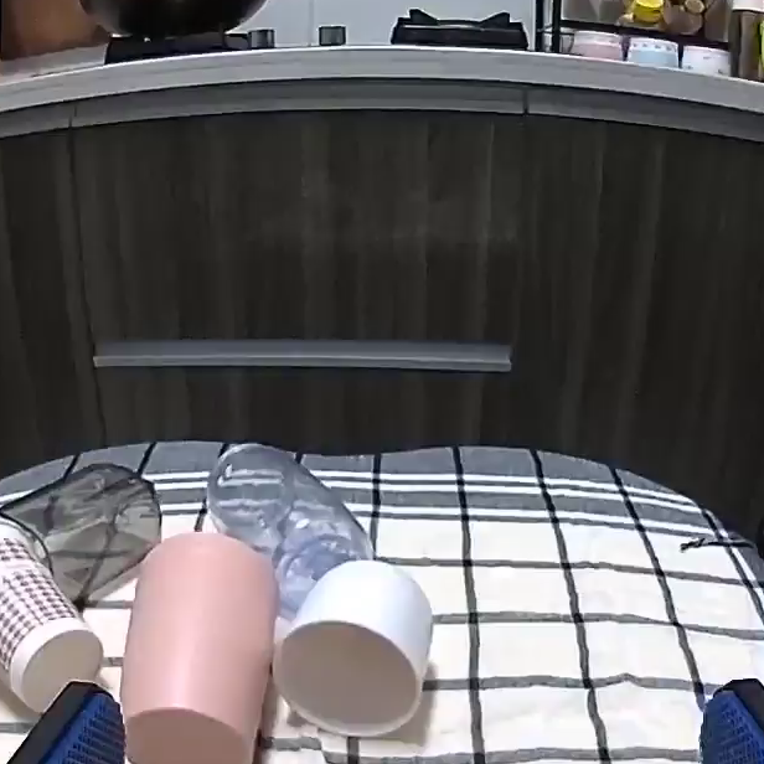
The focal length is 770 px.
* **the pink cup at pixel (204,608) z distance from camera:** 33 cm
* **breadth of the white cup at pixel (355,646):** 6 cm
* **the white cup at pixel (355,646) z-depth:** 32 cm
